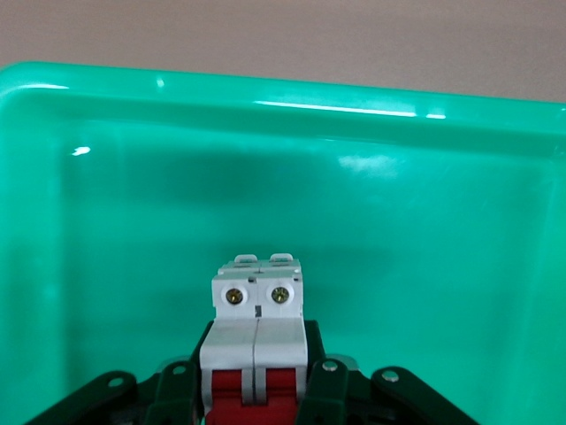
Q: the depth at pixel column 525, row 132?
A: Roughly 17.2 cm
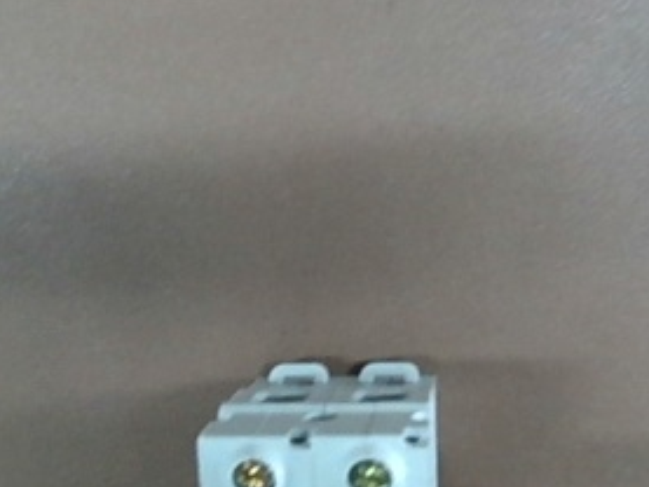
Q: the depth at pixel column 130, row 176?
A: Roughly 18.0 cm
